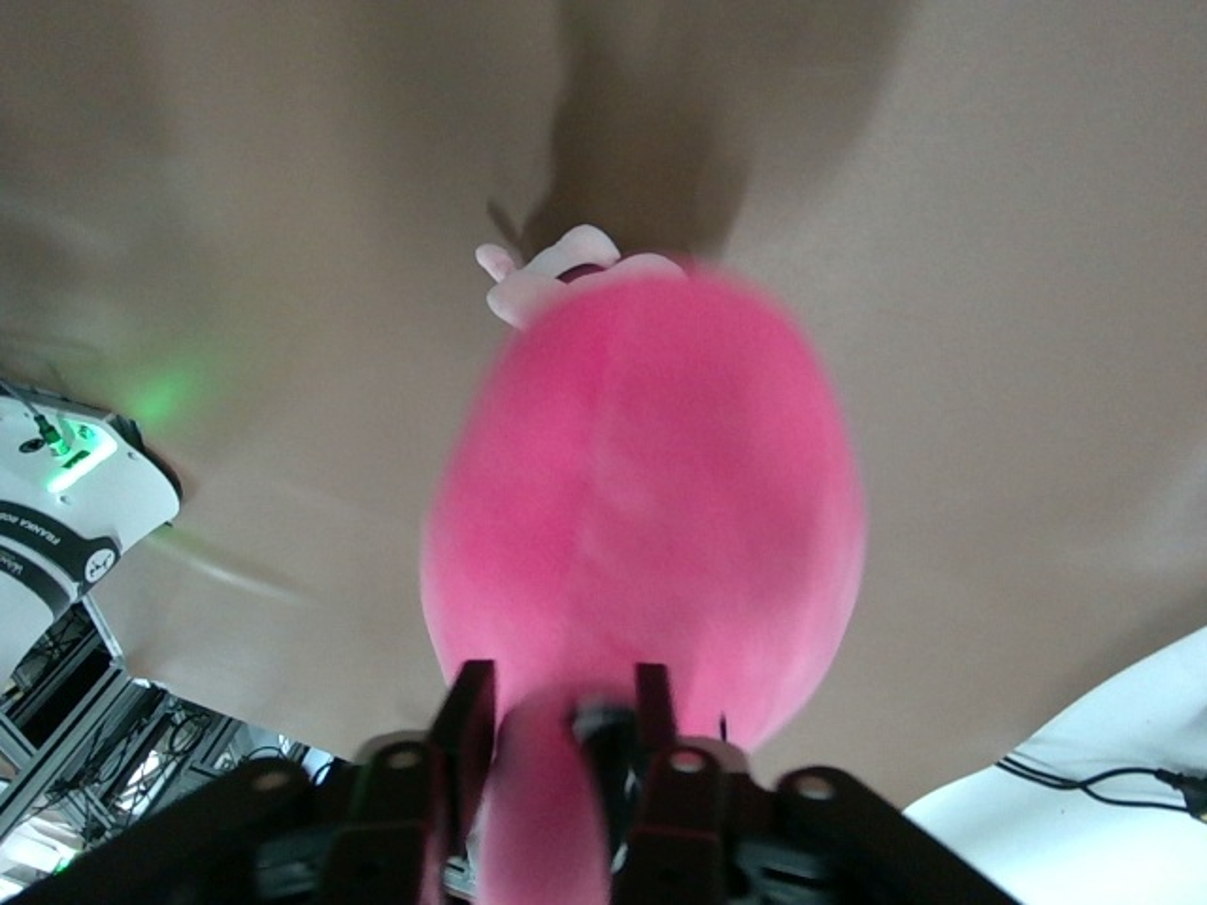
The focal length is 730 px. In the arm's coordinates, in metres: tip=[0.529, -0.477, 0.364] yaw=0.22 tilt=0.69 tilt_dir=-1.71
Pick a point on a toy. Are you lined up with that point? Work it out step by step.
Toy: at (651, 498)
Spot straight below the gripper: (757, 174)
Error right in the picture ≈ 0.007 m (as if seen from straight overhead; perspective puts the point's pixel left of the landing spot)
Error up in the picture ≈ 0.028 m (as if seen from straight overhead; perspective puts the point's pixel below the landing spot)
Picture right, in the arm's axes = (cos(yaw), sin(yaw)) = (cos(0.22), sin(0.22)) = (0.976, 0.218)
Picture up, in the arm's axes = (-sin(yaw), cos(yaw)) = (-0.218, 0.976)
Move = error right · picture right + error up · picture up = 0.007 · (0.976, 0.218) + 0.028 · (-0.218, 0.976) = (0.001, 0.029) m
New position = tip + move = (0.529, -0.477) + (0.001, 0.029) = (0.530, -0.448) m
Distance to move = √(0.001² + 0.029²) = 0.029 m
Lined up (within 0.02 m)? 0.029 ≥ 0.02, so no
